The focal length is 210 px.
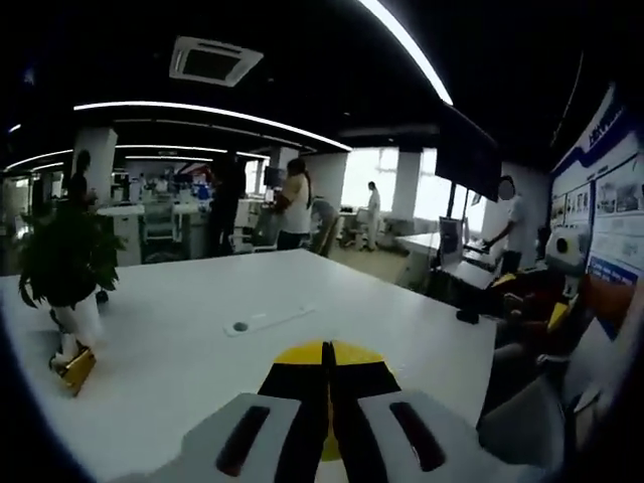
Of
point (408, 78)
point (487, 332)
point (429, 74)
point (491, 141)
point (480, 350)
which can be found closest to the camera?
point (480, 350)

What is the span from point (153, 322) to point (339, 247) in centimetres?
448.0

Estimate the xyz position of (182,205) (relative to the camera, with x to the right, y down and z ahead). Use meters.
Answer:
(-2.266, -0.563, 2.776)

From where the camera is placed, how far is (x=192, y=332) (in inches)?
16.92

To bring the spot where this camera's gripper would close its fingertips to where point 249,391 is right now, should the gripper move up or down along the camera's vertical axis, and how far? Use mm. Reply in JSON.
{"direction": "down", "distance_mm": 233}

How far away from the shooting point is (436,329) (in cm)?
58.3

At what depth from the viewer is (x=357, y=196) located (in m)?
5.666

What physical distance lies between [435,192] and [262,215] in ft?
12.776

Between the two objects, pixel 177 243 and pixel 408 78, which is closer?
pixel 408 78

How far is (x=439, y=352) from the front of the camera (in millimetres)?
469

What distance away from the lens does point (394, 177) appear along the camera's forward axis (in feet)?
16.299

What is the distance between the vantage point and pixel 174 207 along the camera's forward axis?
7.855 ft

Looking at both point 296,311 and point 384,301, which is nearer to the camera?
point 296,311

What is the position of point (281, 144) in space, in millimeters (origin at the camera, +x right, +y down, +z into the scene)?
(-1434, -3085, 6179)

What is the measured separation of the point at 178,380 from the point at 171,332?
6.67 inches

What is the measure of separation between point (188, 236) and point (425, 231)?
4.510 meters

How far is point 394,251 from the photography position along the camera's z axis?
4782 millimetres

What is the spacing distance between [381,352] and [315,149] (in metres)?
6.756

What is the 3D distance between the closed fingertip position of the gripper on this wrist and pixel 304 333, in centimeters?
45.7

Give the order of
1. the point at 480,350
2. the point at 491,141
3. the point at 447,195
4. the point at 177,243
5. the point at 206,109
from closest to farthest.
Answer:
1. the point at 480,350
2. the point at 491,141
3. the point at 177,243
4. the point at 206,109
5. the point at 447,195

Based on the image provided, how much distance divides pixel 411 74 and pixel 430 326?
296.9 centimetres

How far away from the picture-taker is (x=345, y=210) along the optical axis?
5.110 metres

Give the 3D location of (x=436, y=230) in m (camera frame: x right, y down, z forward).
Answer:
(2.384, -0.230, 4.193)

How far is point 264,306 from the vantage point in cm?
63.4

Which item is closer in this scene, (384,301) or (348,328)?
(348,328)

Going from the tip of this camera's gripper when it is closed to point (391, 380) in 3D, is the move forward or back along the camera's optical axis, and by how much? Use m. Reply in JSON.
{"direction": "back", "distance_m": 0.063}

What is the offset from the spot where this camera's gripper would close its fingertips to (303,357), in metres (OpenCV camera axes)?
(-0.008, 0.002, -0.039)
